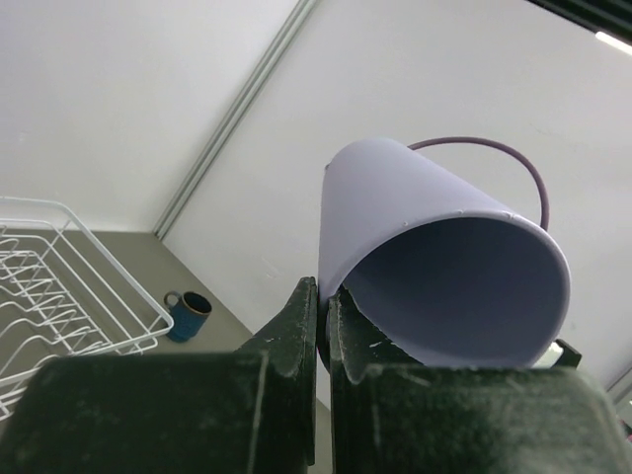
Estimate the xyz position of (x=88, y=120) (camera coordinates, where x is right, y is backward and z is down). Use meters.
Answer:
(-0.434, -0.711, -0.218)

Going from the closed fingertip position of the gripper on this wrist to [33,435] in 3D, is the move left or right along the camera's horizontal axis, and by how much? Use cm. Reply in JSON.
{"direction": "left", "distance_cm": 2.4}

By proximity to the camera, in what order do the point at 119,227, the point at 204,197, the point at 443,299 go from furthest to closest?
the point at 204,197 > the point at 119,227 > the point at 443,299

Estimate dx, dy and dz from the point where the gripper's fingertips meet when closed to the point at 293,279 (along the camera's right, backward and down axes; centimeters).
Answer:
(-6.6, -77.6, 8.2)

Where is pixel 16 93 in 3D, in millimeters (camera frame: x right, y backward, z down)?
(-473, -592, -224)

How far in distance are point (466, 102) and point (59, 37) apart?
2.426ft

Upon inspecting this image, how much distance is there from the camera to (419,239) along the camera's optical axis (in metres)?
0.209

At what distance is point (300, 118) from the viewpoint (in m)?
0.934

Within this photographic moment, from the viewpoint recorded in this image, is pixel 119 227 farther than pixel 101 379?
Yes

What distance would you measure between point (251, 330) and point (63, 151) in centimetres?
55.0

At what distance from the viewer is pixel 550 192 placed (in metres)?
0.749

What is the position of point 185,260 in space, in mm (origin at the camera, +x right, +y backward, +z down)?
(-369, -1046, 61)

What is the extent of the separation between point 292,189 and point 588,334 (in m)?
0.684

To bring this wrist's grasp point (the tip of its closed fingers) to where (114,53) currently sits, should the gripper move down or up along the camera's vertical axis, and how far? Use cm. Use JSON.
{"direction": "up", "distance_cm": 34.2}

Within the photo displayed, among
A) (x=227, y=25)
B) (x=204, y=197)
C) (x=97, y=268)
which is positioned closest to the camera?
(x=97, y=268)

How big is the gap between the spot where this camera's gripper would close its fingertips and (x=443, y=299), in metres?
0.061

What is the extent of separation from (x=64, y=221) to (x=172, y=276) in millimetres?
251

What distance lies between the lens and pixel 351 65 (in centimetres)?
89.0

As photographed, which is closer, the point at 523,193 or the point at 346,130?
the point at 523,193

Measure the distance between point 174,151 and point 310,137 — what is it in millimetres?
332

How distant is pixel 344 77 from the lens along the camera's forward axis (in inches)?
35.28

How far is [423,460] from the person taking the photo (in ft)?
0.094

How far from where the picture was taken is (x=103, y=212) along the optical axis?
2.896 feet

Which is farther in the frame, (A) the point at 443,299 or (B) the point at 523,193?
(B) the point at 523,193

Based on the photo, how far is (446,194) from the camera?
0.395ft

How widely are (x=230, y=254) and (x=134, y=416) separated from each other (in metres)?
0.993

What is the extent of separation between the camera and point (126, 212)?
942 millimetres
